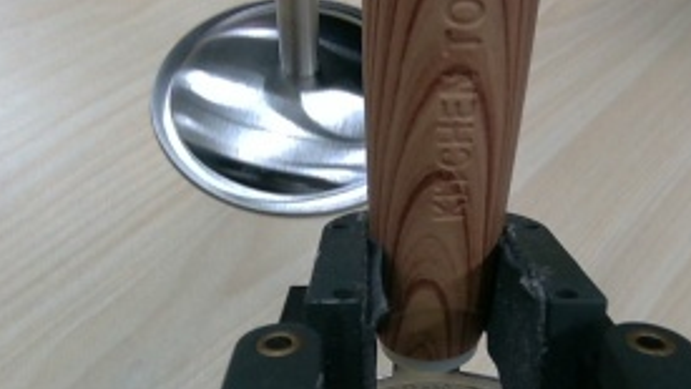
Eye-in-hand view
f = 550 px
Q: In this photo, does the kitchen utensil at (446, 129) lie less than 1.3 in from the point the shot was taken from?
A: nope
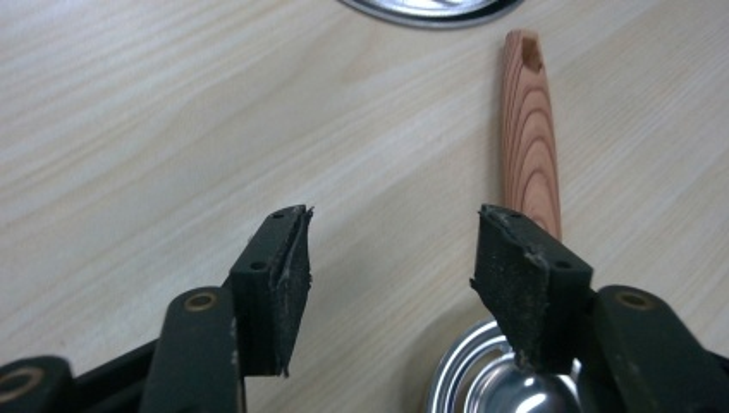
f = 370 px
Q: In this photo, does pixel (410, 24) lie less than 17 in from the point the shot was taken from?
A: yep
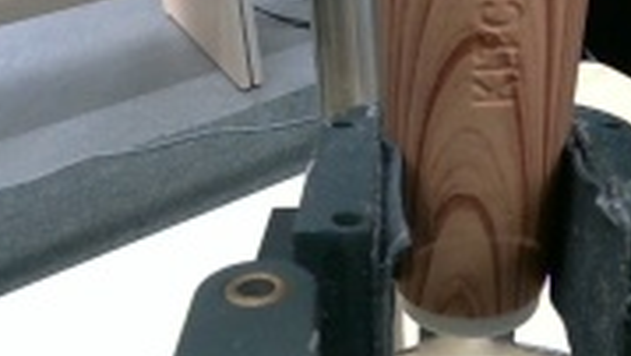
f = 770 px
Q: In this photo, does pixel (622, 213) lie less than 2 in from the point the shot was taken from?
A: nope
